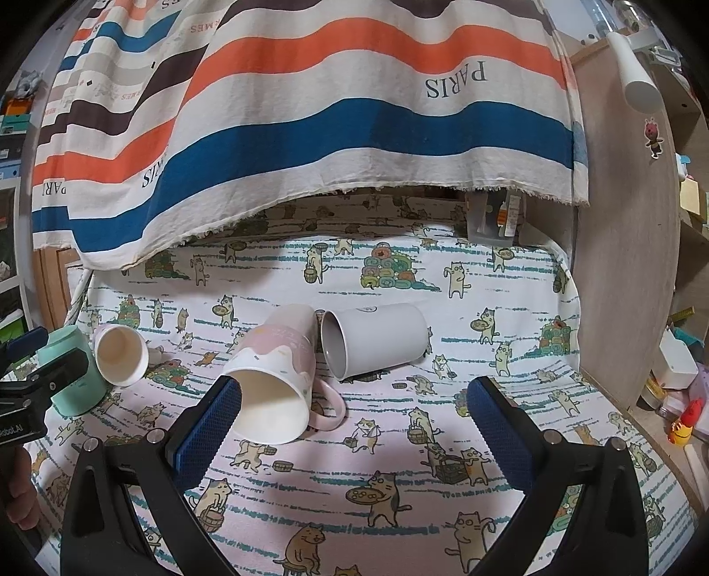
**Question:** Which is closer: point (x=296, y=97), point (x=500, y=443)?
**Answer:** point (x=500, y=443)

**Question:** Depth estimate for point (x=340, y=427), please. Answer in cm. No need to be exact. Just the number.
**Answer:** 23

**Question:** which one closer to camera, point (x=461, y=142) or point (x=187, y=203)?
**Answer:** point (x=187, y=203)

**Question:** Let me know the depth of point (x=510, y=391). Answer in cm. No need to be exact. Just the number.
**Answer:** 28

**Question:** what is distance of point (x=363, y=247) to the camera
Answer in cm. No need to be exact. Just the number.
**Answer:** 36

